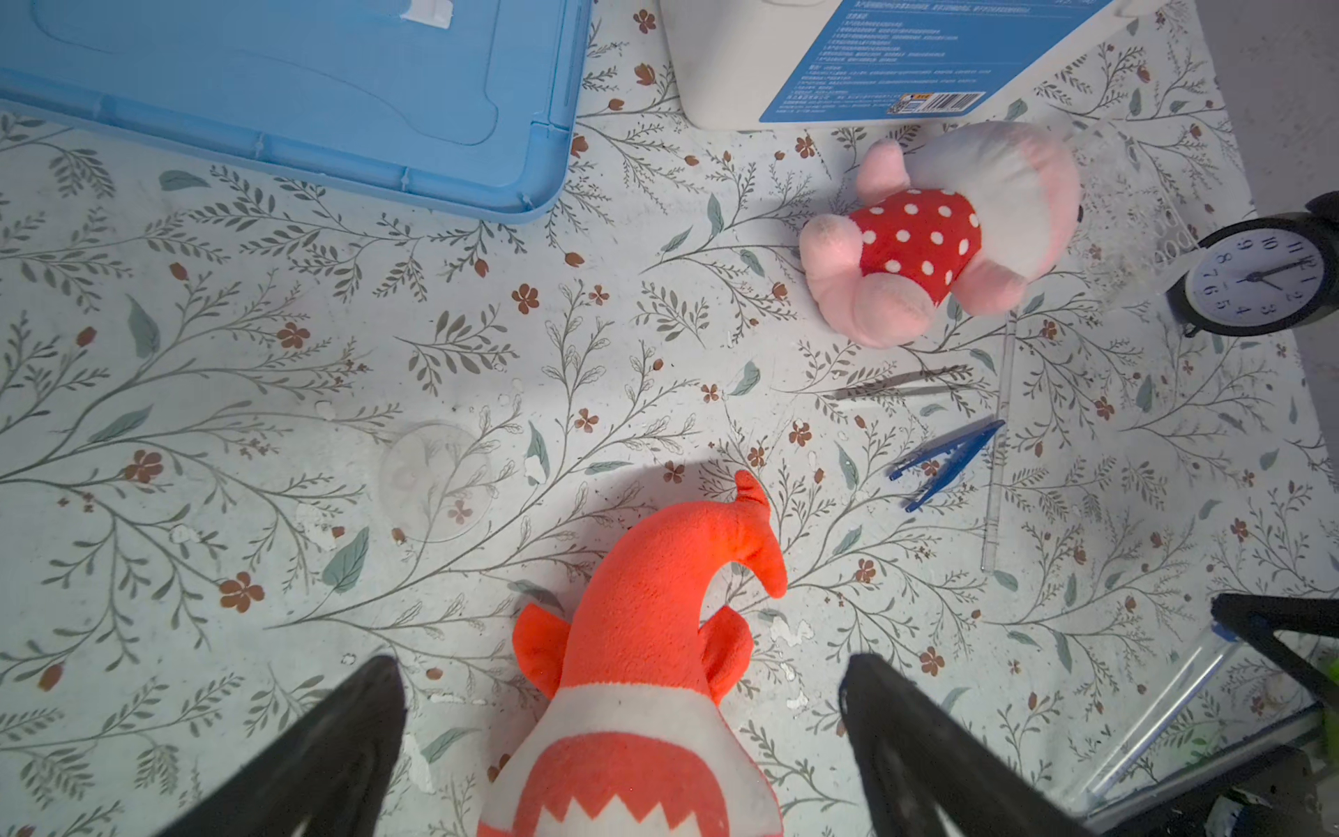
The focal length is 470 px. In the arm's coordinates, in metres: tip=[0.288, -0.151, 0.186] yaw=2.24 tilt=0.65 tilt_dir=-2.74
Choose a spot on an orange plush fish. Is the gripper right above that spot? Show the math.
Orange plush fish: at (630, 762)
Going straight down, the gripper lands at: (561, 559)
Error right in the picture: about 0.022 m
Error up in the picture: about -0.064 m
Picture right, in the arm's axes = (cos(yaw), sin(yaw)) = (cos(2.24), sin(2.24)) = (-0.620, 0.784)
Picture up, in the arm's axes = (-sin(yaw), cos(yaw)) = (-0.784, -0.620)
Move = error right * picture right + error up * picture up = 0.022 * (-0.620, 0.784) + (-0.064) * (-0.784, -0.620) = (0.037, 0.057) m
New position = tip + move = (0.288, -0.151) + (0.037, 0.057) = (0.325, -0.094) m
Distance to move = sqrt(0.037^2 + 0.057^2) = 0.068 m
Lined up (within 0.02 m)? 0.068 >= 0.02, so no
